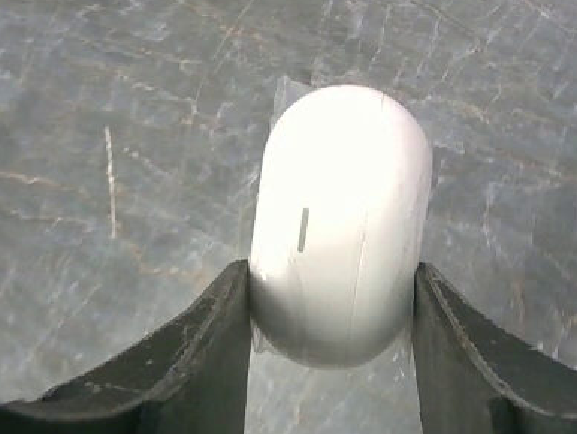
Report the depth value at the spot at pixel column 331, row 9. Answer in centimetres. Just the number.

33.9

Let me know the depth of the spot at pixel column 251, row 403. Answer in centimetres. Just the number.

30.9

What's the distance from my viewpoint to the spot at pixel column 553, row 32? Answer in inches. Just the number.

11.8

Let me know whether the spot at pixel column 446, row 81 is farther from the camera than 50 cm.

no

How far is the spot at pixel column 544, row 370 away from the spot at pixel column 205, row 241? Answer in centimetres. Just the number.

26.7

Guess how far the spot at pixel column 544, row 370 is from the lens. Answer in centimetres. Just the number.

7.9

